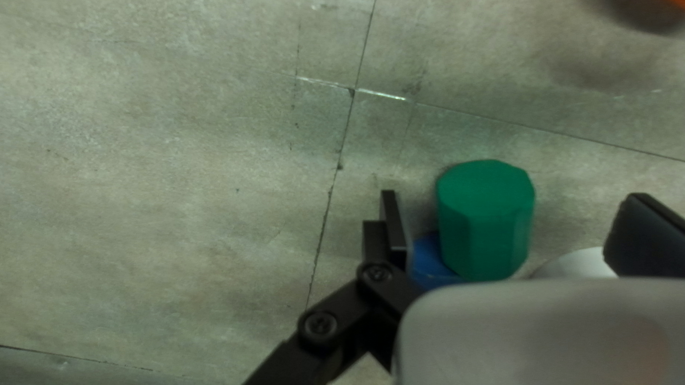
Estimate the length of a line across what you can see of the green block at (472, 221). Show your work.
Actual size ~ 3.7 cm
Opposite edges: (438, 223), (532, 218)
Apparent size = sqrt((532 - 438)**2 + (223 - 218)**2) = 94 px
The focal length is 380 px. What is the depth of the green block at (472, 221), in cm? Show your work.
Distance from the camera = focal length * actual size / apparent size = 380 * 3.7 / 94 = 15.0 cm
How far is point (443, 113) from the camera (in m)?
0.159
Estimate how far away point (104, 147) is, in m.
0.186
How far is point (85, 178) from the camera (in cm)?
20.0
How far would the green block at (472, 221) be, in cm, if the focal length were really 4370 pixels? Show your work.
Distance from the camera = focal length * actual size / apparent size = 4370 * 3.7 / 94 = 172.0 cm
